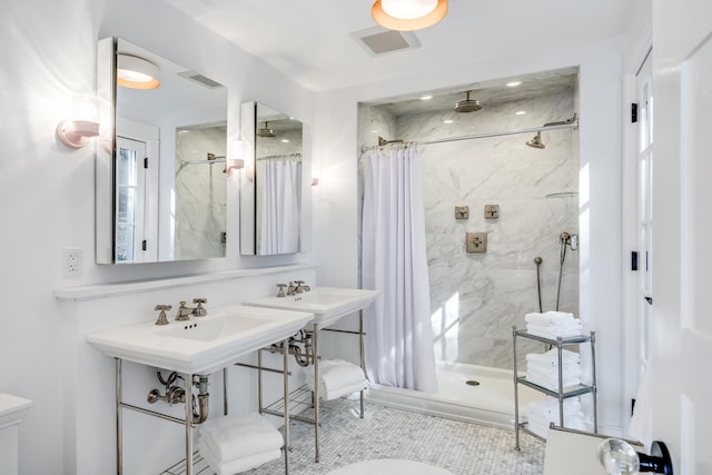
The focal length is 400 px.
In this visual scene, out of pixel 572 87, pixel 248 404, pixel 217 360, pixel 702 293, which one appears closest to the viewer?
pixel 702 293

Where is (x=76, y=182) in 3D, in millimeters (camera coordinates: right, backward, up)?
(-1176, -1683, 229)

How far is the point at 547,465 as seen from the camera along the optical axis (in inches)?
40.6

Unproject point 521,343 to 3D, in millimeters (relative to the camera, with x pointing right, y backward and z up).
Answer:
(1456, -3527, -931)

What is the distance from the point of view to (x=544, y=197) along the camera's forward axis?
346cm

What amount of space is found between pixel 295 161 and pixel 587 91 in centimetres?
198

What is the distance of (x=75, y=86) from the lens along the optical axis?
168 cm

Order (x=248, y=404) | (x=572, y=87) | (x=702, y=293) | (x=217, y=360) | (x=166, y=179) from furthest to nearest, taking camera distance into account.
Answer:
(x=572, y=87) > (x=248, y=404) > (x=166, y=179) > (x=217, y=360) > (x=702, y=293)

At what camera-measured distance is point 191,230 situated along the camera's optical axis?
7.20 ft

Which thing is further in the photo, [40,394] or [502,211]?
[502,211]

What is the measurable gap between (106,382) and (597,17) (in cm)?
309

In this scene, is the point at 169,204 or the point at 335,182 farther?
the point at 335,182

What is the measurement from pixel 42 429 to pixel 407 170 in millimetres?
2549

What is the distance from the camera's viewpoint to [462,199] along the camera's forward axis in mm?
3777

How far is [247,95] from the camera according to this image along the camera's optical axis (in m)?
2.62

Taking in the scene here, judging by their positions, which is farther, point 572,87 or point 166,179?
point 572,87

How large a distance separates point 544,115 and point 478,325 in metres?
1.94

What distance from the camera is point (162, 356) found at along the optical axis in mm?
1442

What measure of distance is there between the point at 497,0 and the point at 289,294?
2.10 m

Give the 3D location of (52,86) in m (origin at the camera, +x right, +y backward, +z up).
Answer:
(-1.21, -1.60, 0.61)

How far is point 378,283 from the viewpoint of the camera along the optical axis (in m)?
3.16

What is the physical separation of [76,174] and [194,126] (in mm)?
695

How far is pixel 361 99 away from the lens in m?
3.22
